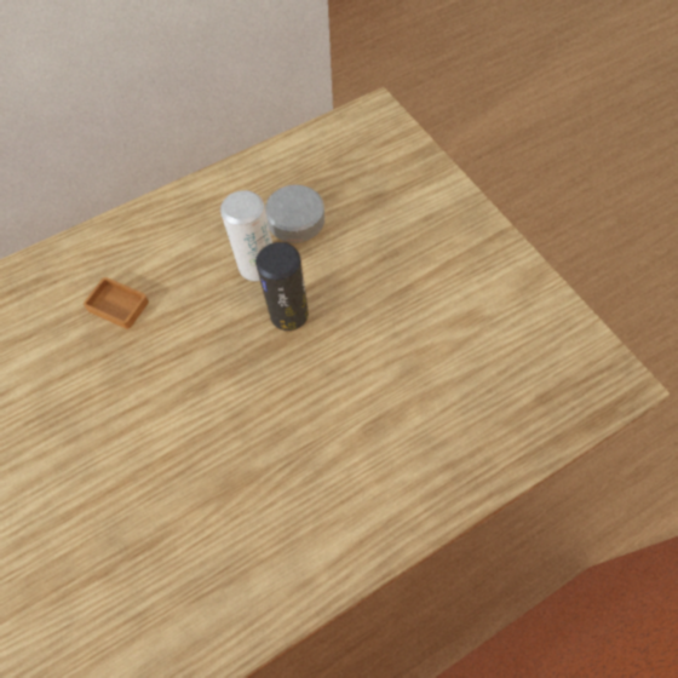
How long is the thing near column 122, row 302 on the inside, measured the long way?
6.5cm
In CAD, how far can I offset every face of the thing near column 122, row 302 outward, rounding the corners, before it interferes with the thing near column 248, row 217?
13.2cm
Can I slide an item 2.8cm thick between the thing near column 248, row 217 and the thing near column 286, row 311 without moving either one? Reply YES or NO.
YES
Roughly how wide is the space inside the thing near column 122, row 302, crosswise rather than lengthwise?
4.4cm
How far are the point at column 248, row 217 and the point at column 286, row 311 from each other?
12.4cm
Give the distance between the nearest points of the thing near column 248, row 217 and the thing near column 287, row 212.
2.7cm
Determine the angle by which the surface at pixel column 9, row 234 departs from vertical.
0 degrees
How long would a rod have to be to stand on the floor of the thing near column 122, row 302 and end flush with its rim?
1.2cm
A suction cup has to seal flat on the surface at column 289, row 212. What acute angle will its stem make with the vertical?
0 degrees
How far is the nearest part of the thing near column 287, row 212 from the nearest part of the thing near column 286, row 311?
9.1cm
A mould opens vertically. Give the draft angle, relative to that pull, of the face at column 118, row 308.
90 degrees
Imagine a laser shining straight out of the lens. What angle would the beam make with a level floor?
63 degrees
